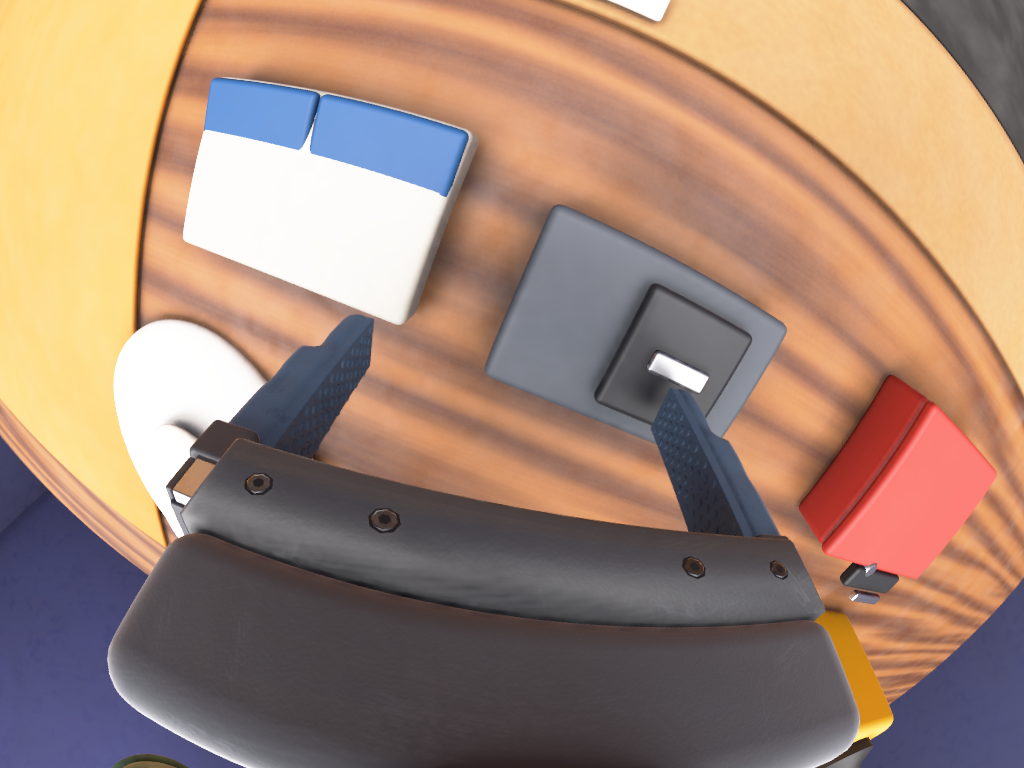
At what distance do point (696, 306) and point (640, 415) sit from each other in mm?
52

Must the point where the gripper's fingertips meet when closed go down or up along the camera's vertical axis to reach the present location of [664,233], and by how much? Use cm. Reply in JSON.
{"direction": "up", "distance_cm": 6.5}

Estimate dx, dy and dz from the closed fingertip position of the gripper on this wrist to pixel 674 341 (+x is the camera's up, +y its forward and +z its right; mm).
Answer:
(14, 8, 62)

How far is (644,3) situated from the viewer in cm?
11.9

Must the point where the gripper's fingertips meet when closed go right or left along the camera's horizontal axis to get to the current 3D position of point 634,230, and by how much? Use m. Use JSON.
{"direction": "right", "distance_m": 0.052}

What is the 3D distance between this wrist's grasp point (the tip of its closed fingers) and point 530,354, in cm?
2.6

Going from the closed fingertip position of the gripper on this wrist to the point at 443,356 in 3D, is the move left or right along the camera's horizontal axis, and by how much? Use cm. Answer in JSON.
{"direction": "left", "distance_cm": 3.8}

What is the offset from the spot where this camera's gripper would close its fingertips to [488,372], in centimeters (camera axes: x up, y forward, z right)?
(0.2, 3.0, -1.4)

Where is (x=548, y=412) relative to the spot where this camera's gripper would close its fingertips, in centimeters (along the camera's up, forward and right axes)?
(-1.8, 6.4, 1.5)

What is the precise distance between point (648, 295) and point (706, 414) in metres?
0.060

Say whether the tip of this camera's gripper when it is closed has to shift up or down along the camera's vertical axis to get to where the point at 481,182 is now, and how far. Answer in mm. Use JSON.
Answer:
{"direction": "up", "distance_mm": 86}

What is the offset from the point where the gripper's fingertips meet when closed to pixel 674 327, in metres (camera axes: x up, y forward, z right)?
(0.019, 0.005, 0.061)

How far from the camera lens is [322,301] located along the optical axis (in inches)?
7.89

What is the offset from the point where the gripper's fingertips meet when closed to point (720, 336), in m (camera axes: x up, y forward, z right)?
(0.016, 0.005, 0.082)

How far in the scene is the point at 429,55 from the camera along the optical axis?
0.485 ft

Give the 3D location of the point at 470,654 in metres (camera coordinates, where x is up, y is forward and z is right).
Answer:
(-0.032, 0.042, -0.005)

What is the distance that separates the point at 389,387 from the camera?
218 millimetres

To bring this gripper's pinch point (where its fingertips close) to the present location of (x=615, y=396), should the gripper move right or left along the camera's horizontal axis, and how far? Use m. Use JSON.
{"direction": "right", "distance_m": 0.040}

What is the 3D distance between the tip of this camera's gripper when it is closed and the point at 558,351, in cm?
3.0

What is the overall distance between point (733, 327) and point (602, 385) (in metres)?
0.061
